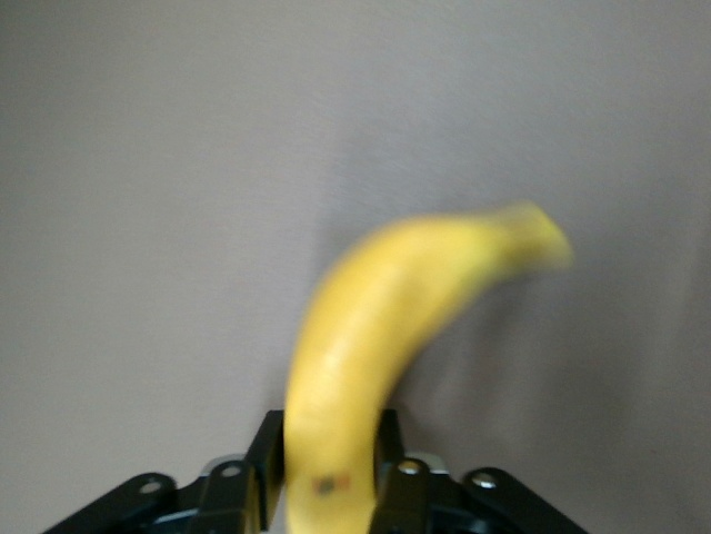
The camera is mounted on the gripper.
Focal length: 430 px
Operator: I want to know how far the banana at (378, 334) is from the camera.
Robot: Approximately 134 mm
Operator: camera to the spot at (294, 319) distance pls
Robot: Approximately 168 mm
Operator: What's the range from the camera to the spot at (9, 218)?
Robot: Approximately 187 mm
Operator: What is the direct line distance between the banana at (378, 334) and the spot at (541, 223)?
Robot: Approximately 73 mm
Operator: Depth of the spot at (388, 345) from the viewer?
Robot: Approximately 136 mm
